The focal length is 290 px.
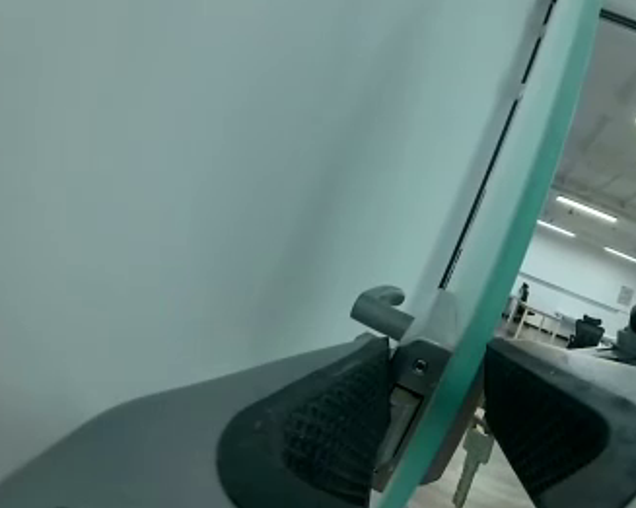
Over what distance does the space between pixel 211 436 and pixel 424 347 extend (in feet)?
0.242

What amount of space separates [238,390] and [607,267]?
4.782 metres

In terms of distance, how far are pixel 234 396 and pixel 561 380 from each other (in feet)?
0.262

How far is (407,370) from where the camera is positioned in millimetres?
105

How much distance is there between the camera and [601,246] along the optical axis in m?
2.814

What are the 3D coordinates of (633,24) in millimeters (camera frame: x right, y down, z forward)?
(1142, -902, 468)

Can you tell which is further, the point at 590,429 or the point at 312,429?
the point at 312,429

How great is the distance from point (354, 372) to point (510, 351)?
1.92 inches

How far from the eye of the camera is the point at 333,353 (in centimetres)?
9.6

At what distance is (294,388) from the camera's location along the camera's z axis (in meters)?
0.077

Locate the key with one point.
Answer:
[469, 462]

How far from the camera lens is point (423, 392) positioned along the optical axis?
0.102 m

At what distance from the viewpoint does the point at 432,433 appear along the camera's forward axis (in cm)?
9.8

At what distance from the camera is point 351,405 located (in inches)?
3.50

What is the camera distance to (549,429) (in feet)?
0.185

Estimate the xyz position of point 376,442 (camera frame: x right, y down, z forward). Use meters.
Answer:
(0.017, 0.073, 0.106)
